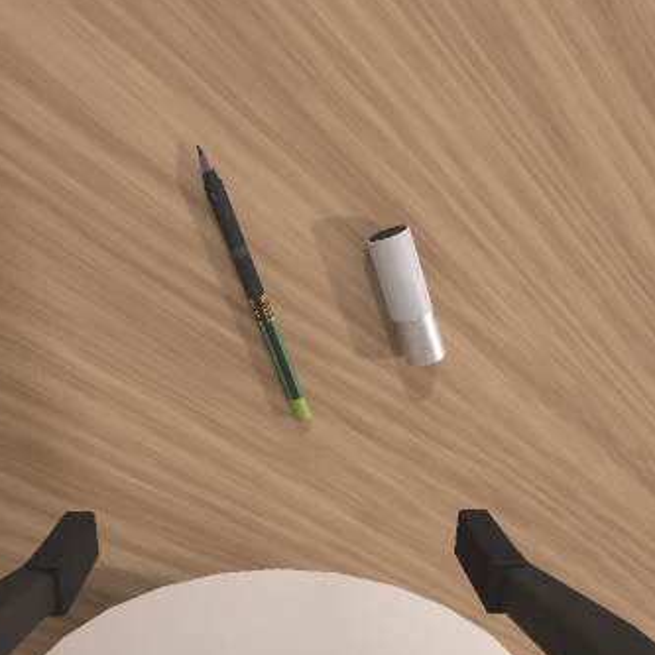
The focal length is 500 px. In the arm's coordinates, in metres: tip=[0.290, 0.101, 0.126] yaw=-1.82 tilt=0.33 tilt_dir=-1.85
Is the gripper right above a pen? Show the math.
Pen: pixel (252, 288)
Going straight down, the gripper lands at: (194, 392)
Gap right in the picture ≈ 0.028 m
Gap up in the picture ≈ 0.049 m
Picture right, in the arm's axes = (cos(yaw), sin(yaw)) = (cos(-1.82), sin(-1.82)) = (-0.247, -0.969)
Picture up, in the arm's axes = (-sin(yaw), cos(yaw)) = (0.969, -0.247)
Move = gap right · picture right + gap up · picture up = 0.028 · (-0.247, -0.969) + 0.049 · (0.969, -0.247) = (0.041, -0.039) m
Target = tip + move = (0.290, 0.101) + (0.041, -0.039) = (0.331, 0.062) m
Distance to move = √(0.041² + (-0.039)²) = 0.057 m
Lined up (within 0.02 m)? 0.057 ≥ 0.02, so no
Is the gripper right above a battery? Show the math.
Battery: pixel (406, 296)
Going straight down, the gripper lands at: (194, 392)
Gap right in the picture ≈ 0.102 m
Gap up in the picture ≈ 0.045 m
Picture right, in the arm's axes = (cos(yaw), sin(yaw)) = (cos(-1.82), sin(-1.82)) = (-0.247, -0.969)
Picture up, in the arm's axes = (-sin(yaw), cos(yaw)) = (0.969, -0.247)
Move = gap right · picture right + gap up · picture up = 0.102 · (-0.247, -0.969) + 0.045 · (0.969, -0.247) = (0.018, -0.110) m
Target = tip + move = (0.290, 0.101) + (0.018, -0.110) = (0.308, -0.009) m
Distance to move = √(0.018² + (-0.110)²) = 0.111 m
Lined up (within 0.02 m)? 0.111 ≥ 0.02, so no
